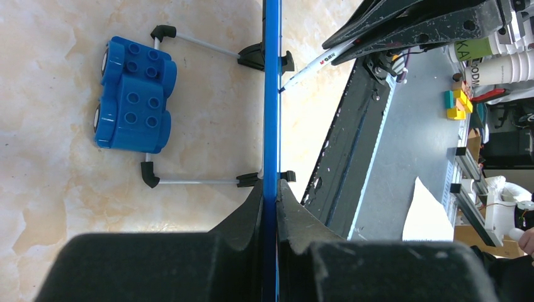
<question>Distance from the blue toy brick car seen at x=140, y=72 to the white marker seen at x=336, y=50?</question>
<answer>6.8 inches.</answer>
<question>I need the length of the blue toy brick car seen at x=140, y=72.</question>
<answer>3.6 inches.</answer>
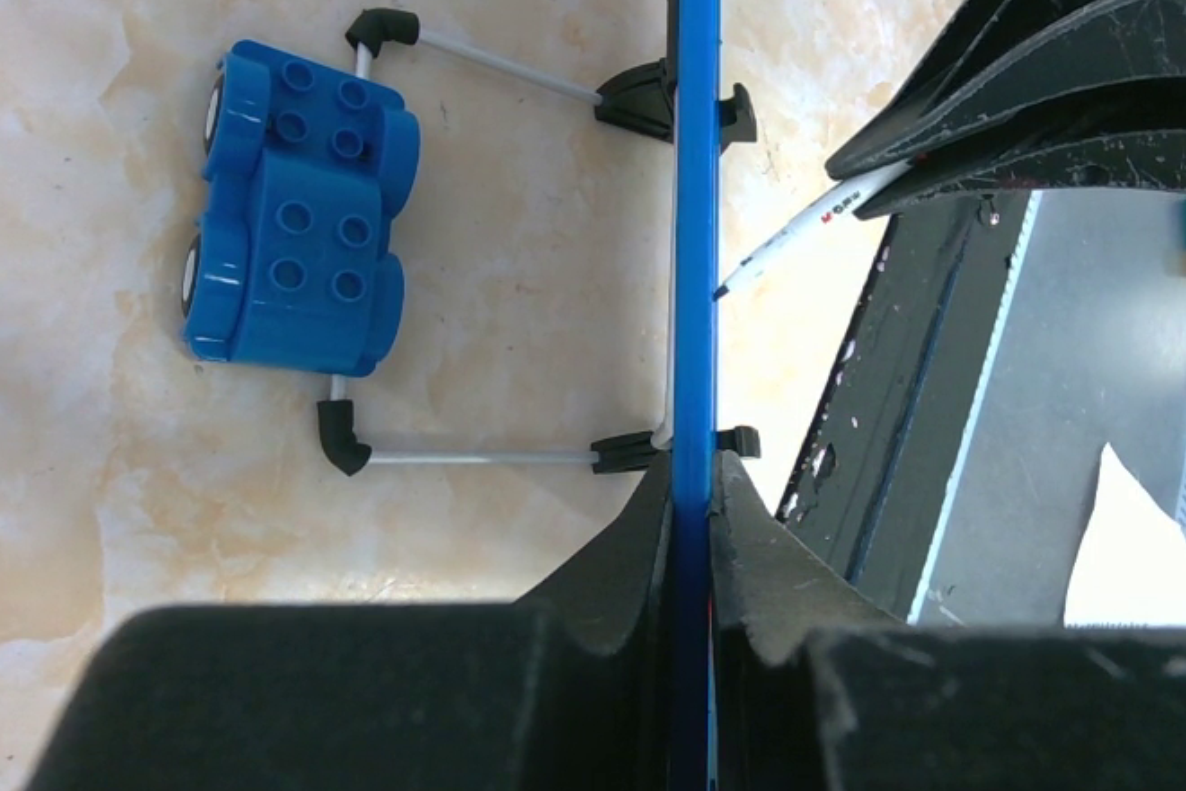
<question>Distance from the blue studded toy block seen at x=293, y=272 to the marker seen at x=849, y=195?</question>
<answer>6.6 inches.</answer>
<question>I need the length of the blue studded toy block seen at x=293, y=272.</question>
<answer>3.6 inches.</answer>
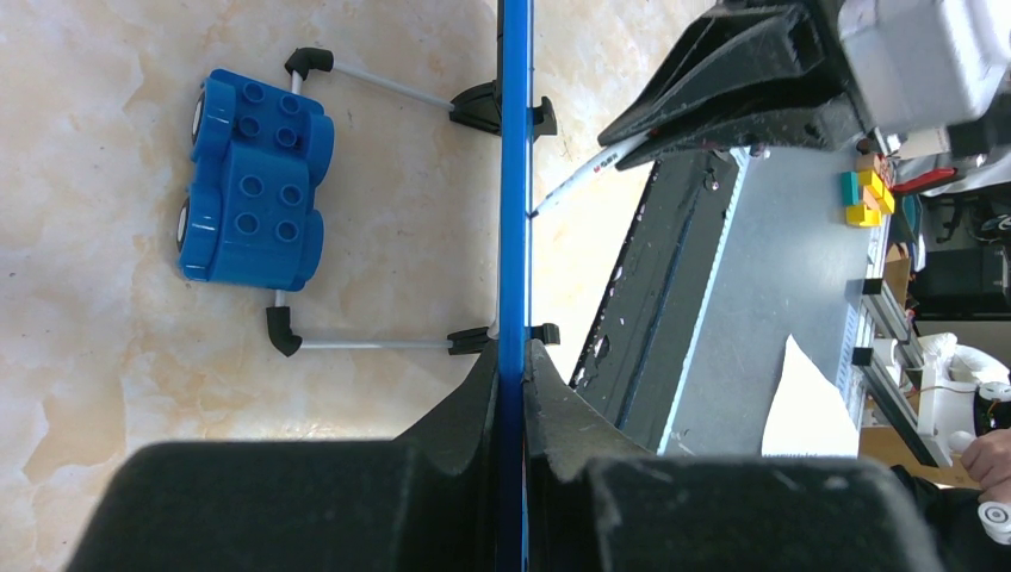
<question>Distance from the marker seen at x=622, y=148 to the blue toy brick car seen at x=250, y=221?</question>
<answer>7.3 inches.</answer>
